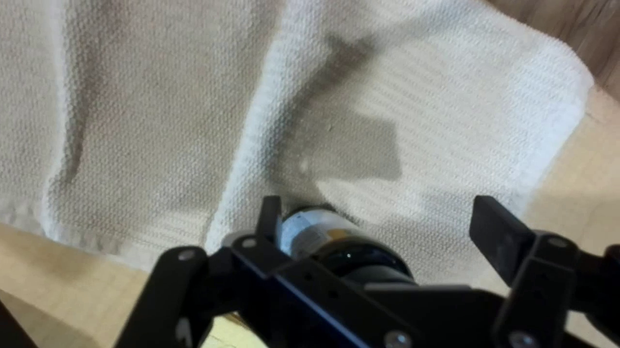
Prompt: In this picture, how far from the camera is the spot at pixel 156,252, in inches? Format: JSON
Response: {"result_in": 8.2}

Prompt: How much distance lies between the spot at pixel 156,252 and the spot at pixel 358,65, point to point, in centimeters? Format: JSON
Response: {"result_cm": 15.7}

